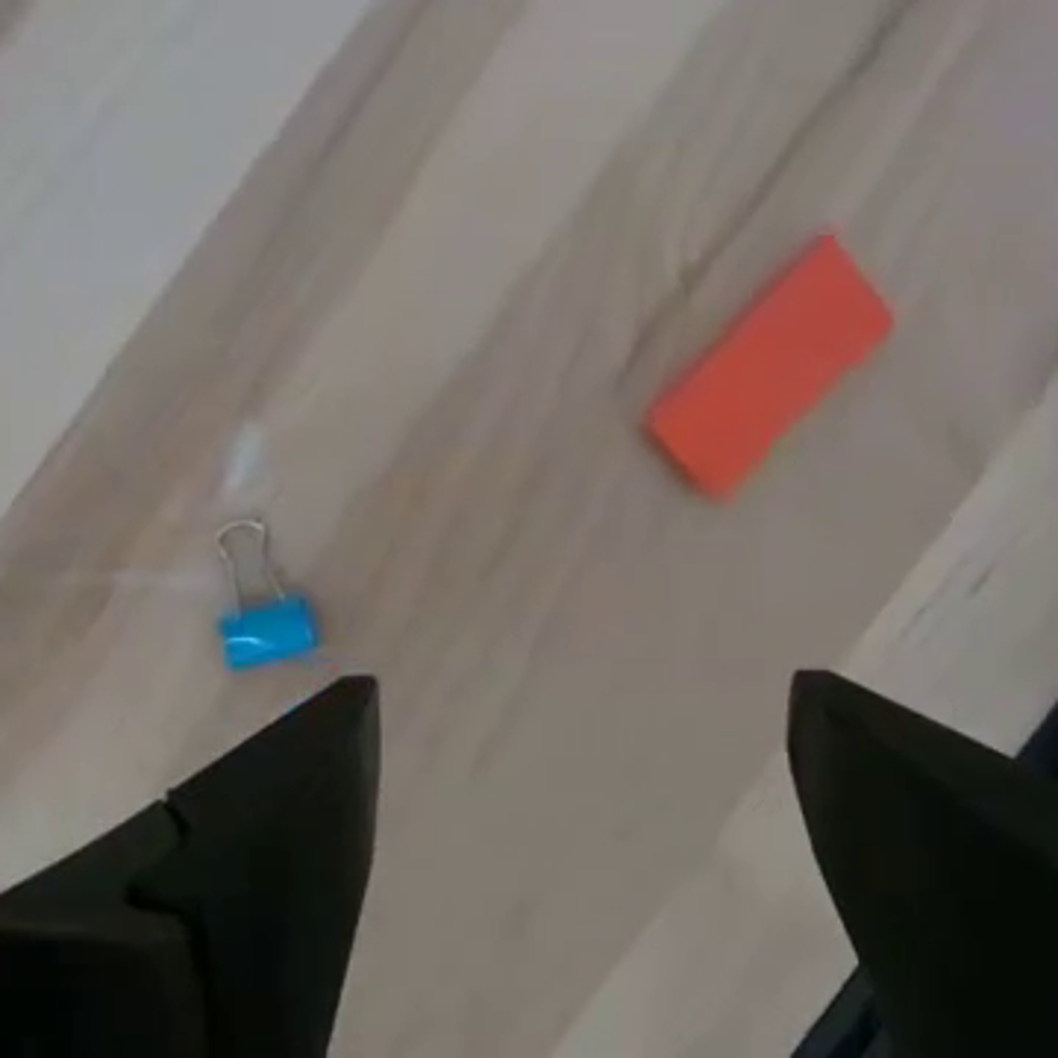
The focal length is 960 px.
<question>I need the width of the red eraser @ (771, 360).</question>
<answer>Best guess: 0.8 in.</answer>
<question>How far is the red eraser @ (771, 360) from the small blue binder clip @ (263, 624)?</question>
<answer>Close to 3.9 in.</answer>
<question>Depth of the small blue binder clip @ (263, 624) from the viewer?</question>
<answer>6.3 in.</answer>
